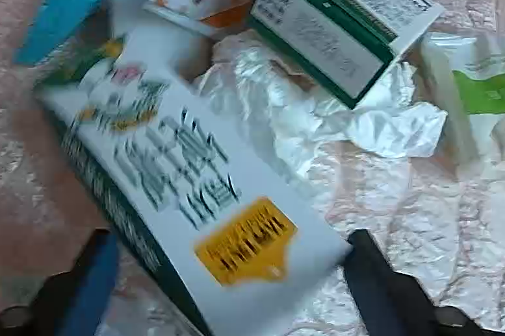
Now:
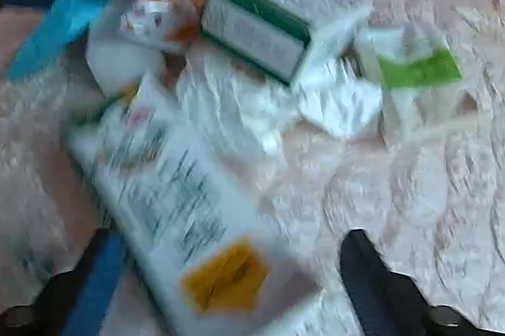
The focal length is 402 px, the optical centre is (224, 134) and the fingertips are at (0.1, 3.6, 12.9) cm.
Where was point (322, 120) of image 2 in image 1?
[372, 143]
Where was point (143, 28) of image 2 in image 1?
[179, 4]
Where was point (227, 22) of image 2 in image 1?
[287, 13]
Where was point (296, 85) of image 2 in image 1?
[359, 104]
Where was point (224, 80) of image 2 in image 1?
[260, 84]
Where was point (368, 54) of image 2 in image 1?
[441, 68]
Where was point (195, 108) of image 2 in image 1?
[220, 113]
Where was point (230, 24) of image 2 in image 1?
[290, 16]
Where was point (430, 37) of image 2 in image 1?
out of view
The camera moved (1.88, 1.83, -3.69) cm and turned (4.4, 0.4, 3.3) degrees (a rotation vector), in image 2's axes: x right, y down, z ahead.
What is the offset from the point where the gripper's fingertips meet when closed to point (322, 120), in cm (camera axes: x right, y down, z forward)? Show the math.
Same point in image 1: (372, 143)
Lens distortion: too large to triangulate
Estimated depth ≈ 18.1 cm
Right of the camera = (x - centre x) × depth / focal length = (322 - 224) × 18.1 / 402 = 4.4 cm
Down from the camera = (y - centre y) × depth / focal length = (120 - 134) × 18.1 / 402 = -0.6 cm
Offset = (right, down, depth) - fingertips = (4.4, -0.6, 18.1) - (0.1, 3.6, 12.9) = (4.3, -4.2, 5.2) cm
Would the fingertips close on that exact spot? no
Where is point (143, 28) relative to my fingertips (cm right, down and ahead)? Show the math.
Same point in image 1: (179, 4)
Lens distortion: too large to triangulate
Estimated depth ≈ 19.3 cm
Right of the camera ≈ -4.0 cm
Down from the camera ≈ -5.3 cm
Offset = (right, down, depth) - fingertips = (-4.0, -5.3, 19.3) - (0.1, 3.6, 12.9) = (-4.1, -8.9, 6.4) cm
Would the fingertips close on that exact spot? no
